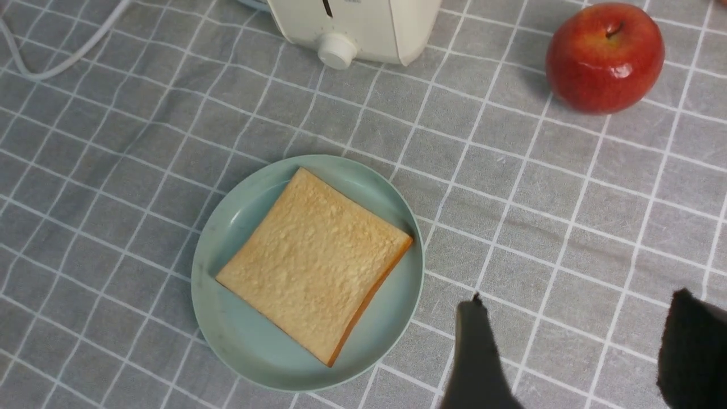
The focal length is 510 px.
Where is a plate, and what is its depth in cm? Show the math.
Location: (253, 347)
Endpoints: (230, 367), (385, 178)
Size in the image = √((385 − 230)² + (367 − 178)²) = 244 px
Actual size ≈ 18.8 cm
Distance from the camera = focal length × actual size ÷ size in the image = 510 × 18.8 ÷ 244 = 39.3 cm
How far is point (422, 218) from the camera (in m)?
0.42
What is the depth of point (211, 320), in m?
0.41
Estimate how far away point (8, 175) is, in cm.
50.5
